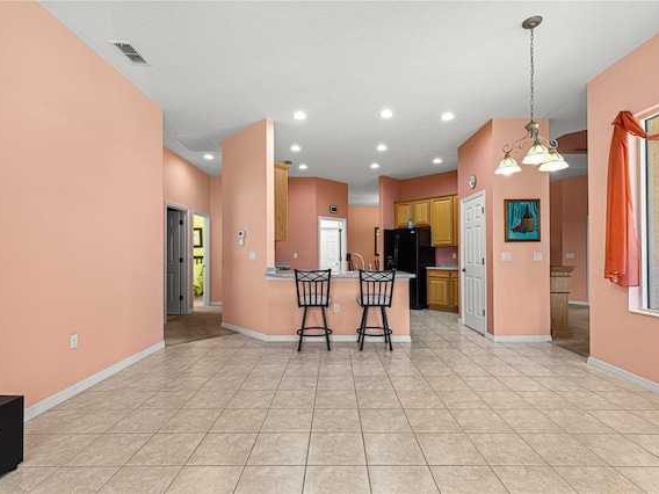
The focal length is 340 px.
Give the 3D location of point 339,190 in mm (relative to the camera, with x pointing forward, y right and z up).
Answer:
(8239, 247, 1366)

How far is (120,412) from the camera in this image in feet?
8.31

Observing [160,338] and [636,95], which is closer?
[636,95]

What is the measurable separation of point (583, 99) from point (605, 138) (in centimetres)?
85

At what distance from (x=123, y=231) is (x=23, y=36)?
1710 mm

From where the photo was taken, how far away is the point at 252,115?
4.42m

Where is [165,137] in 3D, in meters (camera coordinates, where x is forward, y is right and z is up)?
(5.24, -2.50, 1.68)

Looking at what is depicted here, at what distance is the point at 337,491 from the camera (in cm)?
165

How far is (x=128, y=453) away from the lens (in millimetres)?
1997

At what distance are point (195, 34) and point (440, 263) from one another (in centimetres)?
618

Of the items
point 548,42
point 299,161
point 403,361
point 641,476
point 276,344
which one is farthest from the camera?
point 299,161

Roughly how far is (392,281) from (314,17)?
2761 millimetres

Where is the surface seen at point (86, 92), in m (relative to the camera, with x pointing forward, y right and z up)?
(3.01, -2.12, 1.35)

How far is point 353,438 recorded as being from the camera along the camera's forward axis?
211 centimetres

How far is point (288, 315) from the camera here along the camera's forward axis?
4.58 meters

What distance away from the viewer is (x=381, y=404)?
2.60m

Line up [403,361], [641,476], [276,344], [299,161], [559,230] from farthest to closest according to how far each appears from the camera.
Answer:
[559,230] > [299,161] > [276,344] > [403,361] > [641,476]

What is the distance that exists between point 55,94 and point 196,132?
94.0 inches

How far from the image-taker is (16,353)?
235 centimetres

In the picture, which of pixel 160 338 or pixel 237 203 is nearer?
pixel 160 338

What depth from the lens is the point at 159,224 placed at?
13.5ft

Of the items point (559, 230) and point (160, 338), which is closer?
point (160, 338)

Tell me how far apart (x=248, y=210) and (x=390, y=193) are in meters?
4.05
